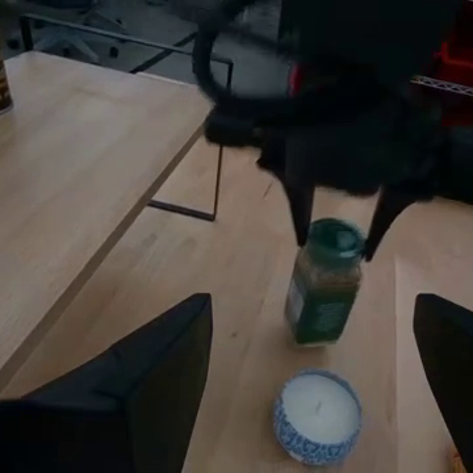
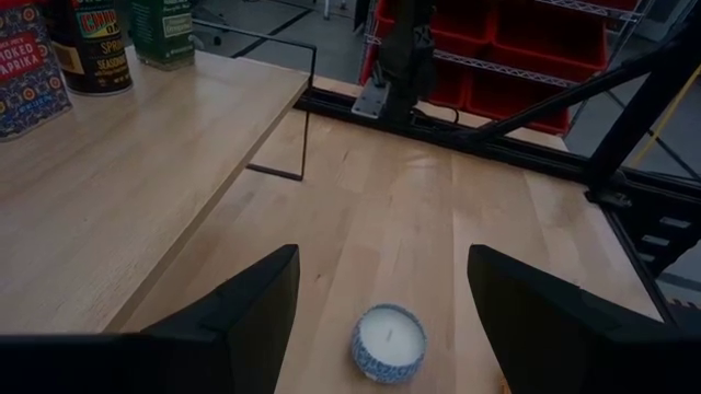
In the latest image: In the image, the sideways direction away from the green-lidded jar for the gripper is right.
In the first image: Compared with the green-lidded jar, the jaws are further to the left in the image.
